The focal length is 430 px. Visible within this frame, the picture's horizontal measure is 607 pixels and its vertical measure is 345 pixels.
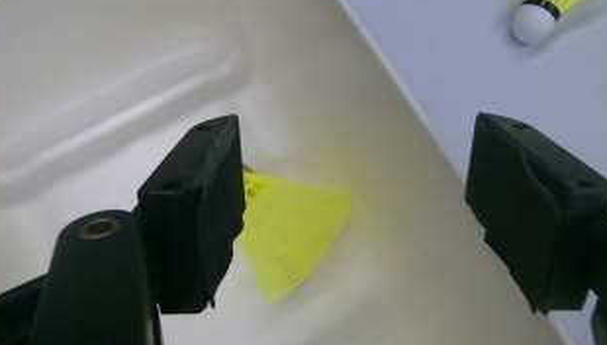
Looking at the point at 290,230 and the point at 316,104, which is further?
the point at 316,104

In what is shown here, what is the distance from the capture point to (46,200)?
250mm

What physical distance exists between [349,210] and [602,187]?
0.542ft

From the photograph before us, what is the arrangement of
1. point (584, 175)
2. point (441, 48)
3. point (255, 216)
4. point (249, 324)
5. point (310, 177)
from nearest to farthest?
point (584, 175) < point (255, 216) < point (249, 324) < point (310, 177) < point (441, 48)

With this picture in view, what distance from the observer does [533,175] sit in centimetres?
8.2

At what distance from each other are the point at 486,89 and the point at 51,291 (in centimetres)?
28.1

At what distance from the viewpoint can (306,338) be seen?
9.33 inches

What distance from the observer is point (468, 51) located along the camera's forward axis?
0.942 ft

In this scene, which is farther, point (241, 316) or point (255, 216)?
point (241, 316)

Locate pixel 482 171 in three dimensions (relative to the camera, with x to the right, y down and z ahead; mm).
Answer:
(44, 0, 101)

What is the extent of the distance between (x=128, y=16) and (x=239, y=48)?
0.067 metres

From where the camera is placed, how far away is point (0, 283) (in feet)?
0.784

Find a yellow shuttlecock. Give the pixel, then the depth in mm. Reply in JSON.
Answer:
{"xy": [298, 230], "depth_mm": 224}

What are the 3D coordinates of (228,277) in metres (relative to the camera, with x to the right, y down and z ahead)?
(-0.042, 0.059, 0.244)

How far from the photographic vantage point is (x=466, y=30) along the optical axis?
0.291 m

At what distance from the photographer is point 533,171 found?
0.082 metres

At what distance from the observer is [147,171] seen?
0.842 ft

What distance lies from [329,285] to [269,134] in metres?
0.097

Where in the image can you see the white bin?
(382, 124)
